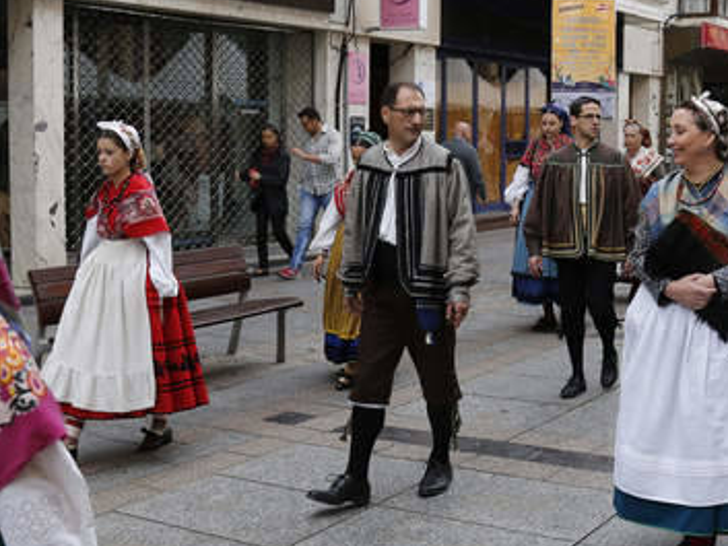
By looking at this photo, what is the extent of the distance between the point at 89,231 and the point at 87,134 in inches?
293

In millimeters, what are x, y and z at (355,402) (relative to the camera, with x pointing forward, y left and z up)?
(5389, 34, -608)

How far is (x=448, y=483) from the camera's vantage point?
5.59 metres

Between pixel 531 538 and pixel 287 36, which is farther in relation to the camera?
pixel 287 36

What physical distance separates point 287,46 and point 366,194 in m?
11.6

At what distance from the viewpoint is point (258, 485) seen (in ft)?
18.9

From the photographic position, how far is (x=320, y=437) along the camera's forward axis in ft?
21.9

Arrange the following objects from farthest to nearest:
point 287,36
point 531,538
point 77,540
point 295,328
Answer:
point 287,36, point 295,328, point 531,538, point 77,540

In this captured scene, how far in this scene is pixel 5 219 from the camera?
13495mm

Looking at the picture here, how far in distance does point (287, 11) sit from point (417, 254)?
1113cm

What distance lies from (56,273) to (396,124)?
291 centimetres

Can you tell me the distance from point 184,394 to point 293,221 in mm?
10872

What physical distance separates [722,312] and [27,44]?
33.0ft

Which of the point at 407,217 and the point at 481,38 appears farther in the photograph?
the point at 481,38

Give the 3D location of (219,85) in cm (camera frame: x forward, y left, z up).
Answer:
(1550, 197, 258)

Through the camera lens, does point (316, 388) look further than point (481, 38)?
No

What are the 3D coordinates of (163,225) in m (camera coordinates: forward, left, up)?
(6.49, 1.13, 0.27)

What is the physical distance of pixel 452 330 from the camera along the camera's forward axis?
5515 mm

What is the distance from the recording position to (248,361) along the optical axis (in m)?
9.10

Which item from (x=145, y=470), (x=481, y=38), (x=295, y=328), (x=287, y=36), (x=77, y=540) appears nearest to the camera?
(x=77, y=540)

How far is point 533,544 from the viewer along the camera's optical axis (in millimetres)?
4804

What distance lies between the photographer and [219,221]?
15751 mm

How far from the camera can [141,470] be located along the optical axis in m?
6.14
